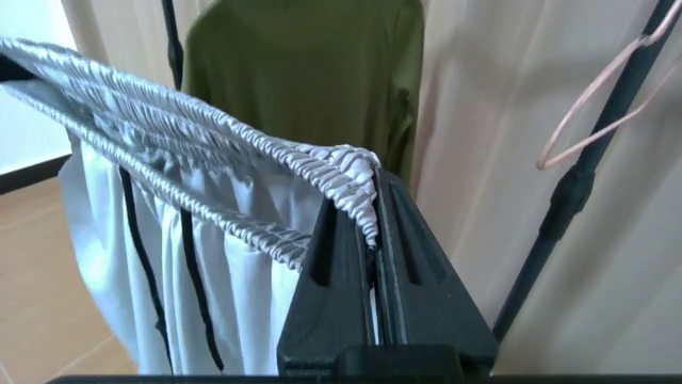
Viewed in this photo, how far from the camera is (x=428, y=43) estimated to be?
58.2 centimetres

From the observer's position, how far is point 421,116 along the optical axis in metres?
0.669

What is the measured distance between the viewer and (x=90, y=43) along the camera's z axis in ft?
3.129

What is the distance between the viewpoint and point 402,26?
587 mm

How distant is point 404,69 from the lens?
0.625 meters

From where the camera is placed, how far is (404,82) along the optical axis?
636 mm
